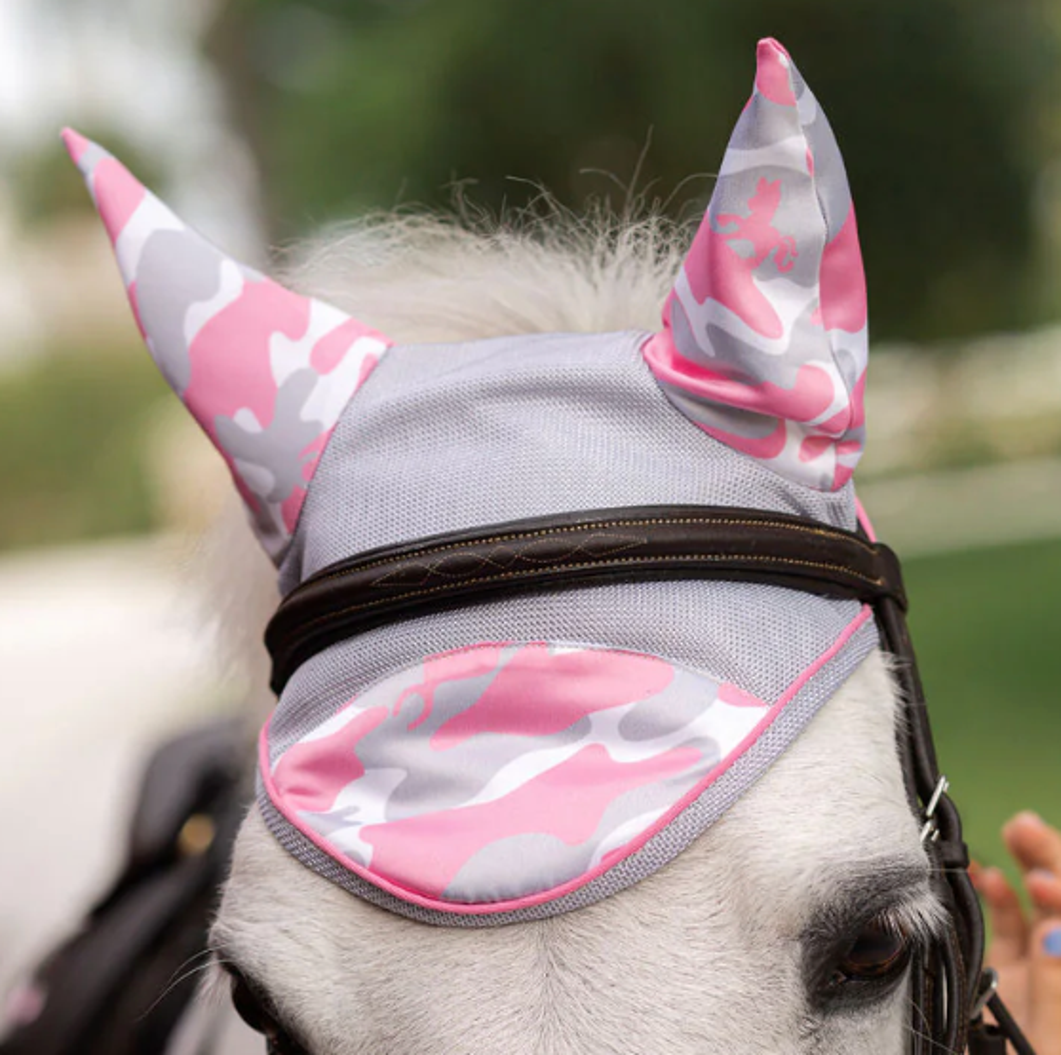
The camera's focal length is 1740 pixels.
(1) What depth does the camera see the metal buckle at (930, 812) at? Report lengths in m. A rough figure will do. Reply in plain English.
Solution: The estimated depth of the metal buckle at (930, 812) from the camera is 0.67 m.
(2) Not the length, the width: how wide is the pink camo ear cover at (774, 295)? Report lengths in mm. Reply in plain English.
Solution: The pink camo ear cover at (774, 295) is approximately 66 mm in width.
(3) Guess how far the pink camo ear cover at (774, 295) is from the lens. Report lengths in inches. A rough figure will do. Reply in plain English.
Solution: From the viewpoint of this photo, the pink camo ear cover at (774, 295) is 24 in away.
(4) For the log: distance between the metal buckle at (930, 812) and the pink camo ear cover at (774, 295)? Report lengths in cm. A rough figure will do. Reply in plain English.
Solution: distance from the metal buckle at (930, 812) to the pink camo ear cover at (774, 295) is roughly 21 cm
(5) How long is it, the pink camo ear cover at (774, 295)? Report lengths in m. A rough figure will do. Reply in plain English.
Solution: Physically, the pink camo ear cover at (774, 295) is about 0.15 m in length.
